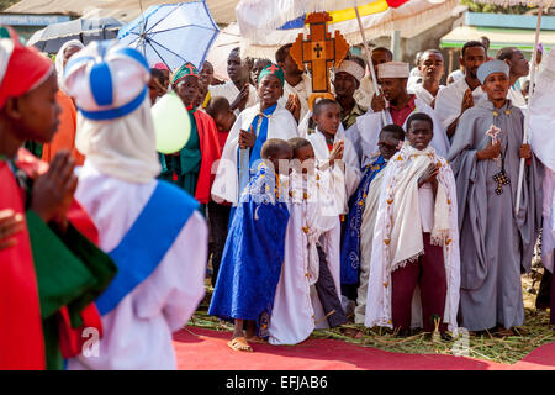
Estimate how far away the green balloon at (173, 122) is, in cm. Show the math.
Endpoints: (167, 93), (176, 152)
True size ≈ 26.0 cm
Size in pixels = √((176 - 167)² + (152 - 93)²) = 60 px
Focal length ≈ 730 px
Depth = focal length × true size / size in pixels = 730 × 26.0 / 60 = 316.3 cm
